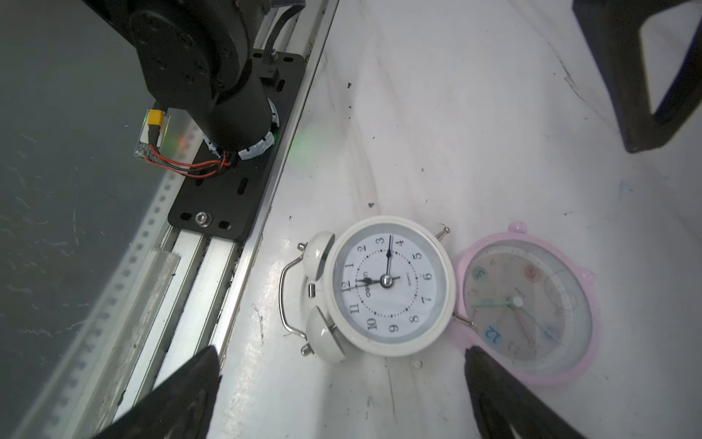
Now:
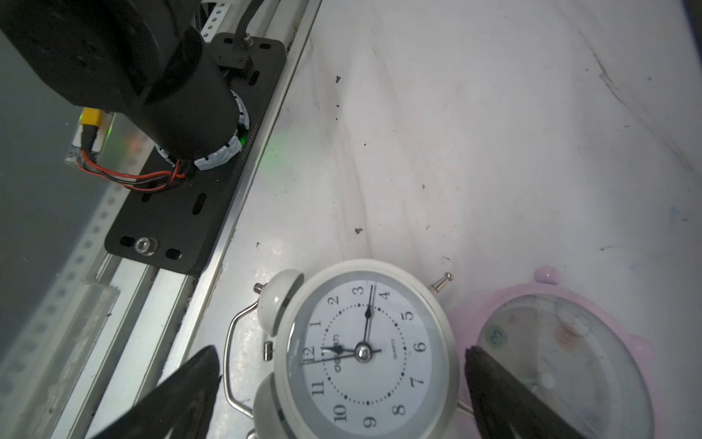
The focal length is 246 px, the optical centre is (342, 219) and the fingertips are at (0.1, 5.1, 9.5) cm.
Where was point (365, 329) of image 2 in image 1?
[387, 265]
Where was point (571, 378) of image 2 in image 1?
[535, 300]
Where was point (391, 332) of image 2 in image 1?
[406, 268]
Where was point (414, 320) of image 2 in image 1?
[422, 259]
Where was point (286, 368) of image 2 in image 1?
[334, 294]
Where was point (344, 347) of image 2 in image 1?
[372, 279]
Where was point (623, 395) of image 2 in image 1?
[573, 310]
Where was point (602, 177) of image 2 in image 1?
[565, 158]
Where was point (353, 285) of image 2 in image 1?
[375, 237]
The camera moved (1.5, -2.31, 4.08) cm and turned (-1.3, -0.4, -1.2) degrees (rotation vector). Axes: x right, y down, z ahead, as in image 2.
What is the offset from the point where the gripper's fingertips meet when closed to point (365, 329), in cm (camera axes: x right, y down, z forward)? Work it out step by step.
Match in image 1: (387, 265)
Lens distortion: small
Without the rotation = (387, 265) rotated by (1.3, 0.4, 1.2) degrees = (388, 260)
Parallax in y = 260 - 329 = -69 px
Pixels from centre = 260 - 219 = 41 px
Depth = (focal length · move down - pixels from centre · move ahead) / parallax = (246 · (-2.31) - 41 · 4.08) / (-69) = (-568.26 - 167.28) / (-69) = -735.54 / (-69) = 10.7 cm
Right of the camera ≈ 1.0 cm
Down from the camera ≈ 4.5 cm
From the fingertips = (right, down, depth) - fingertips = (1.0, 4.5, 10.7) - (0.1, 5.1, 9.5) = (0.9, -0.6, 1.2) cm
If I closed now, would that point be between the fingertips? maybe
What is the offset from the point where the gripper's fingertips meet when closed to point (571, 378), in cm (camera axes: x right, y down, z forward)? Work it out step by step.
Match in image 1: (535, 300)
Lens distortion: small
Without the rotation = (535, 300) rotated by (1.3, 0.4, 1.2) degrees = (535, 298)
Parallax in y = 298 - 378 = -80 px
Pixels from centre = 298 - 219 = 79 px
Depth = (focal length · move down - pixels from centre · move ahead) / parallax = (246 · (-2.31) - 79 · 4.08) / (-80) = (-568.26 - 322.32) / (-80) = -890.58 / (-80) = 11.1 cm
Right of the camera ≈ 10.4 cm
Down from the camera ≈ 6.7 cm
From the fingertips = (right, down, depth) - fingertips = (10.4, 6.7, 11.1) - (0.1, 5.1, 9.5) = (10.3, 1.6, 1.6) cm
If I closed now, would that point be between the fingertips? no
